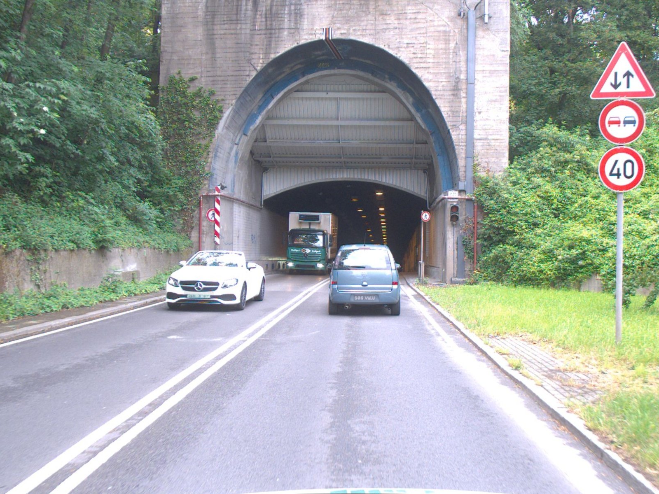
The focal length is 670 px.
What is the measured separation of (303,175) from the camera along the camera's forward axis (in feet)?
127

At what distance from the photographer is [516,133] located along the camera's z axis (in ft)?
105

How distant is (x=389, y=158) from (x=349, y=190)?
30.5 ft

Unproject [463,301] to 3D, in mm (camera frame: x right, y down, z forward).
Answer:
(3504, 1363, 17320)

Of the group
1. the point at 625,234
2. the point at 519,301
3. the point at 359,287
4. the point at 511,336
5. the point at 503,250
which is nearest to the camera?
the point at 511,336

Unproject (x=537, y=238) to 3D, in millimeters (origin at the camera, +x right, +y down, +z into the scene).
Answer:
(7900, -293, 25040)

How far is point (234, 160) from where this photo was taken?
32.5 meters

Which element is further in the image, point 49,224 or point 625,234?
point 625,234

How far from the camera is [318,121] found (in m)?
34.1

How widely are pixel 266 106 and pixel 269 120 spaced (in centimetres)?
217

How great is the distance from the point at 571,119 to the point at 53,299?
25605 millimetres

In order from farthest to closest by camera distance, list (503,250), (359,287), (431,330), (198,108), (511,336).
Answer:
(198,108) → (503,250) → (359,287) → (431,330) → (511,336)

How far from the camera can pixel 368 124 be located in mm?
33921

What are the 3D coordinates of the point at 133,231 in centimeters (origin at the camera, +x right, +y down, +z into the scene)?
(-702, -53, 2400)

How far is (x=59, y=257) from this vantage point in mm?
16907

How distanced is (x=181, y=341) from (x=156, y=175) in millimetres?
19885

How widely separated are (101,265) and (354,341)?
36.2 feet

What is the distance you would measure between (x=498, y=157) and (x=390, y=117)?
7.47 m

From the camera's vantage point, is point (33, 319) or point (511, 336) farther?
point (33, 319)

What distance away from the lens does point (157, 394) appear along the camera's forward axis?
696 cm

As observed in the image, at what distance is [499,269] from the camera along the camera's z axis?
87.0ft

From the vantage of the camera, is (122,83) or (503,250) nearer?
(122,83)

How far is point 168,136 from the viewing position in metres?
30.4
